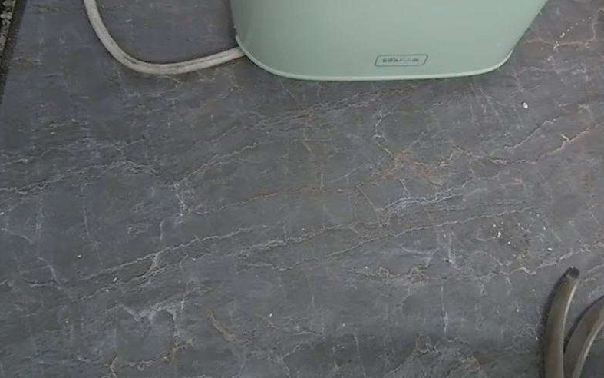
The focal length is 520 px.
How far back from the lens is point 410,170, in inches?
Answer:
15.0 in
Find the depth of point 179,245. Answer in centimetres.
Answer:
35.5 cm
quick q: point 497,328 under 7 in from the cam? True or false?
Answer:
false
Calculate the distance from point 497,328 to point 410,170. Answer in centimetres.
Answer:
12.2 cm
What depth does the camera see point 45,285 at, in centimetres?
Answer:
34.4 cm
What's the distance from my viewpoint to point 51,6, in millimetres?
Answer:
402 mm
